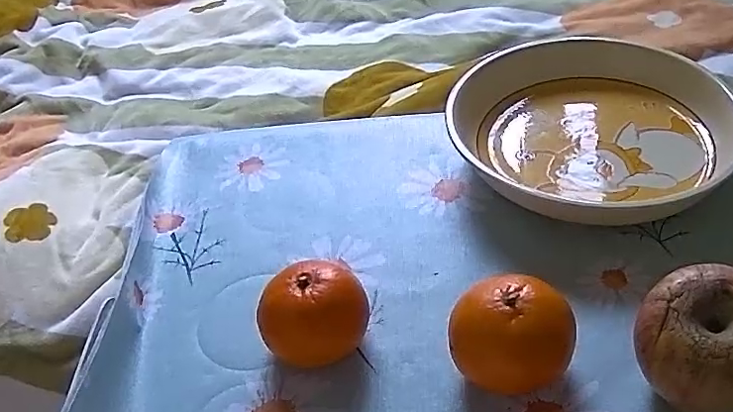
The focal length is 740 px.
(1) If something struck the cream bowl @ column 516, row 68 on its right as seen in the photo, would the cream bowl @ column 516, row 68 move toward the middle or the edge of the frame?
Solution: the middle
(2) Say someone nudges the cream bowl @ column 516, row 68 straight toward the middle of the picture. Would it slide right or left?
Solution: left
